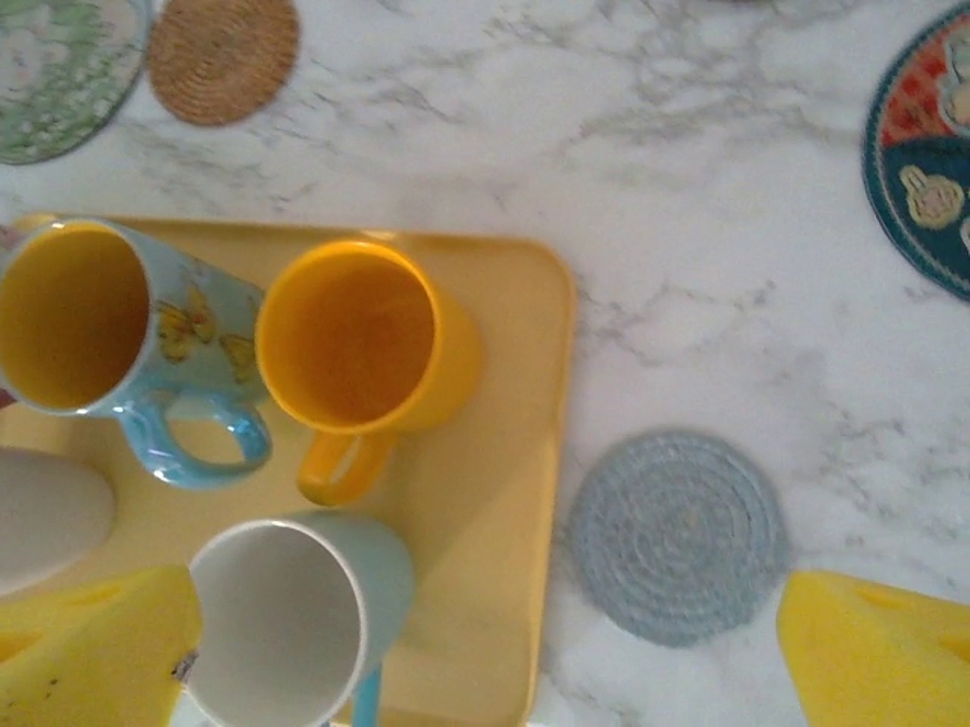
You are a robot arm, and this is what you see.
Shifting the gripper to the camera's left: is that moving closer to the blue cup at (126, 329)?
(A) yes (B) no
Answer: A
A box must be placed so both the yellow cup at (369, 352) and the blue cup at (126, 329) are to its right in the image. Which one should it sit just beside, the blue cup at (126, 329) or the yellow cup at (369, 352)?
(A) the blue cup (B) the yellow cup
Answer: A
